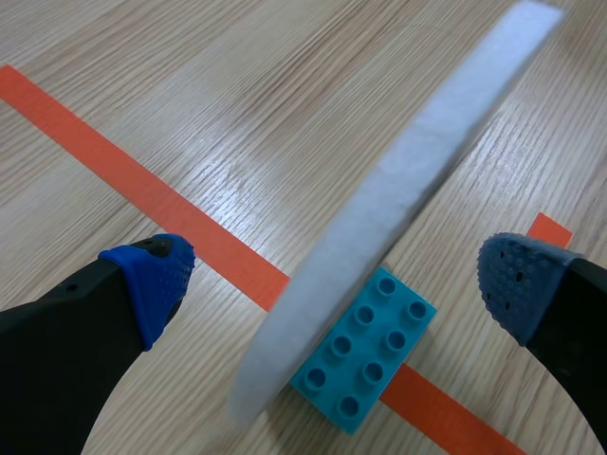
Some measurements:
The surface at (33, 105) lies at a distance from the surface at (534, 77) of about 32 centimetres.
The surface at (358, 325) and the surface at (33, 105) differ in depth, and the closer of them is the surface at (358, 325).
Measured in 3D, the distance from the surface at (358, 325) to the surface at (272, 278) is 5 centimetres.
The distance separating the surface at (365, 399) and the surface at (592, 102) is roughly 24 centimetres.
